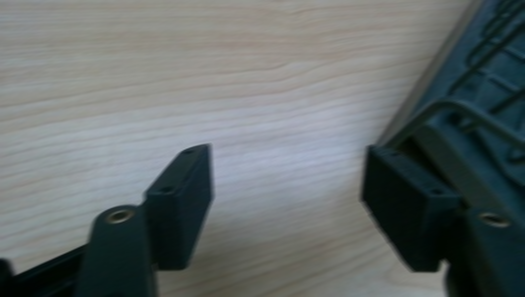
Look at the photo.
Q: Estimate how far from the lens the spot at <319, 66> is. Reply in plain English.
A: Roughly 176 millimeters.
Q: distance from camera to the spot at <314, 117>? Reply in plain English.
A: It's 157 millimeters away.
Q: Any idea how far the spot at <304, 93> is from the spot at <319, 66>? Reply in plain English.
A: Just about 27 millimeters.
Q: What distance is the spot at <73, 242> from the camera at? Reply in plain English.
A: Roughly 112 millimeters from the viewpoint.
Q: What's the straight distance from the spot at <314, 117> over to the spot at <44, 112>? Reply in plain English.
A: Best guess: 144 millimeters.
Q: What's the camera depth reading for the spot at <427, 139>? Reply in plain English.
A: Close to 115 millimeters.
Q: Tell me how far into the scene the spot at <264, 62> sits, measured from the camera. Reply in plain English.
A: 171 millimeters, roughly.
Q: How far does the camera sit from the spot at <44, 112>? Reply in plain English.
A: 136 millimeters or so.
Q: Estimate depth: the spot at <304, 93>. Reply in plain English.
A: Estimated at 164 millimeters.
